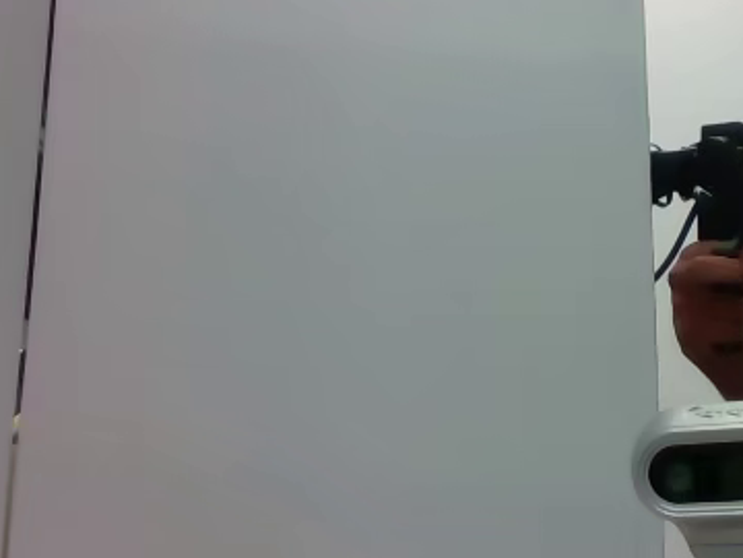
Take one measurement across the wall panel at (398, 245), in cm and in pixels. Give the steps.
Actual size ≈ 39.1 cm
Endpoints: (38, 245), (651, 245)
Apparent size = 651 − 38 = 613 px
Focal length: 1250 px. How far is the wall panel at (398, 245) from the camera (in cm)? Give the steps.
Depth = focal length × actual size / apparent size = 1250 × 39.1 / 613 = 79.7 cm
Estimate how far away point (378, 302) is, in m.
0.80
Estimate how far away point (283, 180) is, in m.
0.82
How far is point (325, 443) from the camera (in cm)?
78.2
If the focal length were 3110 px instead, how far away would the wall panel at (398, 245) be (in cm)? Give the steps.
Depth = focal length × actual size / apparent size = 3110 × 39.1 / 613 = 198.4 cm
